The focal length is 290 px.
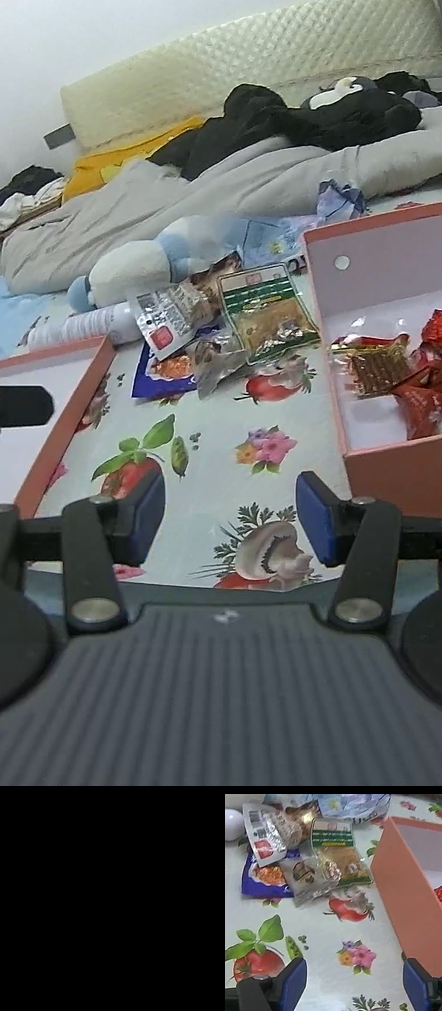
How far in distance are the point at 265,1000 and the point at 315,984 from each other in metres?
0.285

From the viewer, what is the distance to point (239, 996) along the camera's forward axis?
0.292 feet

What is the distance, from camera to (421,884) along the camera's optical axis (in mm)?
381

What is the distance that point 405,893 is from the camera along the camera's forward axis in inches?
16.66

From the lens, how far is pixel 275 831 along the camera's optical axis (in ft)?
1.624

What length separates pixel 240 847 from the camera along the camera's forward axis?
513 mm

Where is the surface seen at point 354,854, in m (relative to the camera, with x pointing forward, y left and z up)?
(0.550, -0.039, 0.093)

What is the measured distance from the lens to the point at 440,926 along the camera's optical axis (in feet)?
1.106

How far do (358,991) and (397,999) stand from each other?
5.5 cm

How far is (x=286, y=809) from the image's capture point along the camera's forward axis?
528 mm

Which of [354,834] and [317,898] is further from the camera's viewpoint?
[354,834]

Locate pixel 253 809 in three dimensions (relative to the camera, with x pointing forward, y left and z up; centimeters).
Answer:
(47.8, 14.4, 16.2)

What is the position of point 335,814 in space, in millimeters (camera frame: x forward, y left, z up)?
(616, -3, 193)

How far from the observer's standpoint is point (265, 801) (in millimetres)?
575

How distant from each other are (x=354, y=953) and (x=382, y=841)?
214 millimetres

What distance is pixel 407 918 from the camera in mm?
416

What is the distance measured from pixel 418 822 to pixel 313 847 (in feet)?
0.660

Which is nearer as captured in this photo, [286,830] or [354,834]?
[286,830]

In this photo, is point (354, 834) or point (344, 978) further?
point (354, 834)

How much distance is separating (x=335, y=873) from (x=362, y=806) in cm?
24.0

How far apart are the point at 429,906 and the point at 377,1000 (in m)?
0.141

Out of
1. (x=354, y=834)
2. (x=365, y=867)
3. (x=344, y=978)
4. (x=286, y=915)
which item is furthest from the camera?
(x=354, y=834)

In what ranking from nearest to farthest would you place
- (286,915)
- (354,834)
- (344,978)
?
(344,978), (286,915), (354,834)
